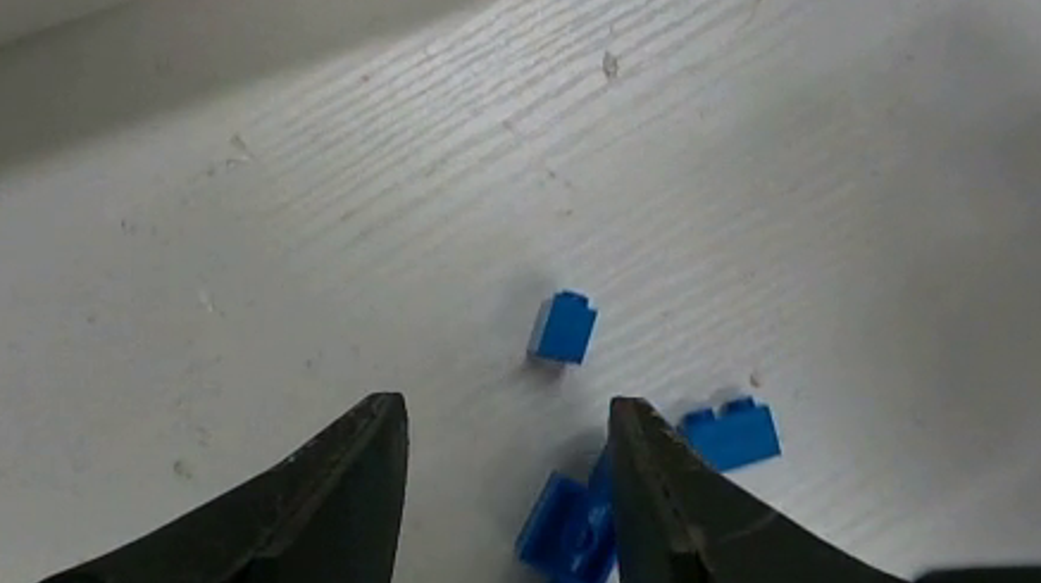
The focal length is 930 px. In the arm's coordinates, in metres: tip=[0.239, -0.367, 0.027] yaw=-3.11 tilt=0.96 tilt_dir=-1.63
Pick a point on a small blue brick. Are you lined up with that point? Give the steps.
Small blue brick: pixel (563, 331)
Where the gripper would land if it went straight down: (510, 412)
Offset right in the picture ~ 0.008 m
Offset up in the picture ~ 0.015 m
Picture right, in the arm's axes = (cos(yaw), sin(yaw)) = (cos(-3.11), sin(-3.11)) = (-1.000, -0.032)
Picture up, in the arm's axes = (-sin(yaw), cos(yaw)) = (0.032, -1.000)
Move = offset right * picture right + offset up * picture up = 0.008 * (-1.000, -0.032) + 0.015 * (0.032, -1.000) = (-0.008, -0.015) m
Goal = tip + move = (0.239, -0.367) + (-0.008, -0.015) = (0.231, -0.382) m
Length of the move = sqrt((-0.008)**2 + (-0.015)**2) = 0.017 m
Lined up (within 0.02 m)? 0.017 < 0.02, so yes
